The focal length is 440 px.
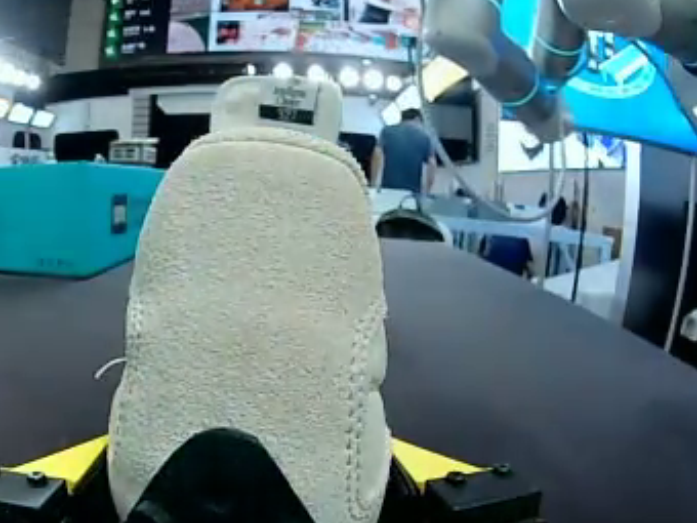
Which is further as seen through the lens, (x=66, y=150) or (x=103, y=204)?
(x=66, y=150)

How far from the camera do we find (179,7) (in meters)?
5.105

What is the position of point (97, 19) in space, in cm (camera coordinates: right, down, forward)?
(-345.4, -367.5, 487.4)

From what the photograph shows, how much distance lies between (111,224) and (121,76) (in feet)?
19.777

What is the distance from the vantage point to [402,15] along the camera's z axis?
560.5 centimetres

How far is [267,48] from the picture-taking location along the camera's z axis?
547.2 centimetres

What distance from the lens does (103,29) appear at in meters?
4.934

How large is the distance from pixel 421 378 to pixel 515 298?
329 millimetres

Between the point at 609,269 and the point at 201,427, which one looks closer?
the point at 201,427

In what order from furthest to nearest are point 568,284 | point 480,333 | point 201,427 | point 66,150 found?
point 66,150, point 568,284, point 480,333, point 201,427

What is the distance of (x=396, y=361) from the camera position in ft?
1.010

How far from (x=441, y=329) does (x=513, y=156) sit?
15.700ft

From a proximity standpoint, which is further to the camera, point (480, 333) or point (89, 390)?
point (480, 333)

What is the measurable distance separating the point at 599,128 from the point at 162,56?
5.731 metres

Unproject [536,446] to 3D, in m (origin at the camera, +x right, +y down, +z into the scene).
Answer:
(0.105, 0.094, 0.202)

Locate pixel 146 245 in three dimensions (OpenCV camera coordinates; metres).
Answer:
(-0.032, -0.003, 0.064)

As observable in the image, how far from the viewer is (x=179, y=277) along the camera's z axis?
0.201ft

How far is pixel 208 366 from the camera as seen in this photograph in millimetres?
59

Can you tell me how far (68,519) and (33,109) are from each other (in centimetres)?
676.3

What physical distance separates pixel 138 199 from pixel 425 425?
1.790 feet

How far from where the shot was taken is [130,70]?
516.2cm

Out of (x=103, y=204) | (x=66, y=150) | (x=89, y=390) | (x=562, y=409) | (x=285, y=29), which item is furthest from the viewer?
(x=285, y=29)

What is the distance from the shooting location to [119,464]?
6.1 centimetres
